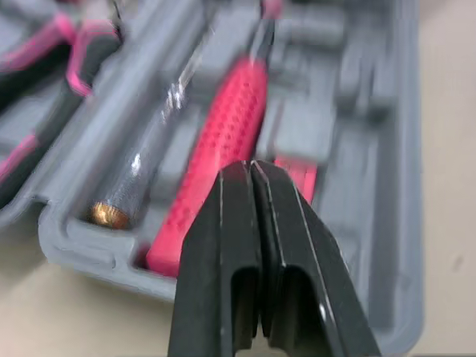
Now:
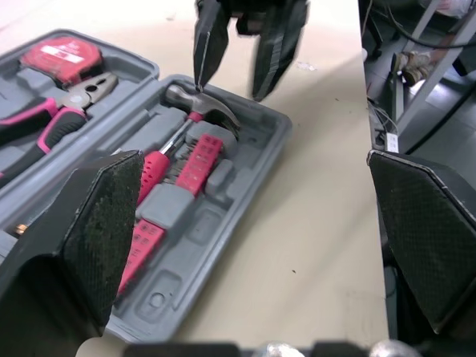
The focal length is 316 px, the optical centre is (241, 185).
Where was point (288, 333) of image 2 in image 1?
out of view
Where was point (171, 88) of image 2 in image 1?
out of view
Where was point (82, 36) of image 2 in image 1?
out of view
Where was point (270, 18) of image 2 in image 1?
out of view
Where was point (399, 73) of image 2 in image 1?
out of view
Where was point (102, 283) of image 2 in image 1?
on the gripper
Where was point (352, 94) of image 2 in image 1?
out of view
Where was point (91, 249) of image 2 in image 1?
on the gripper
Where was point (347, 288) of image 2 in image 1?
out of view
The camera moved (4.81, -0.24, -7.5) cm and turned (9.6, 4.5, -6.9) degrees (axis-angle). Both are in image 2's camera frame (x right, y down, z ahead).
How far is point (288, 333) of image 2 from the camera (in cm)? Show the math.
Same point in image 1: out of view, so can't triangulate
Depth by eye ≈ 16.0 cm
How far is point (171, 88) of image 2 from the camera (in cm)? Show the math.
Same point in image 1: out of view, so can't triangulate
Depth by eye ≈ 27.5 cm
